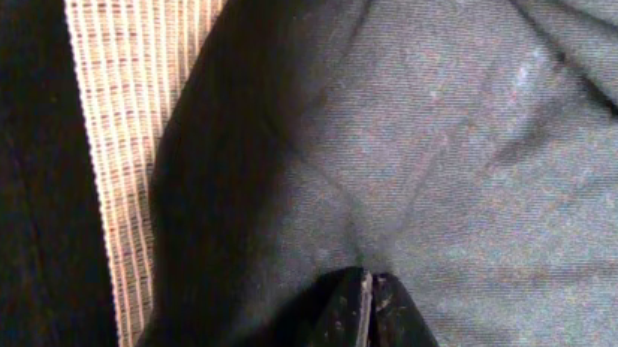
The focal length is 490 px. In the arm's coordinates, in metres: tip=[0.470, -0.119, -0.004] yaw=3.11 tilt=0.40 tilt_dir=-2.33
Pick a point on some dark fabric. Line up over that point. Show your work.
Dark fabric: at (2, 278)
Where the gripper would land: (365, 285)
Gap right in the image ≈ -0.064 m
Gap up in the image ≈ 0.009 m
Image right, in the arm's axes = (cos(yaw), sin(yaw)) = (cos(3.11), sin(3.11)) = (-1.000, 0.032)
Image up, in the arm's axes = (-sin(yaw), cos(yaw)) = (-0.032, -1.000)
Move = gap right · image right + gap up · image up = -0.064 · (-1.000, 0.032) + 0.009 · (-0.032, -1.000) = (0.064, -0.011) m
New position = tip + move = (0.470, -0.119) + (0.064, -0.011) = (0.534, -0.130) m
Distance to move = √(0.064² + (-0.011)²) = 0.065 m
Already lined up (within 0.02 m)? 0.065 ≥ 0.02, so no
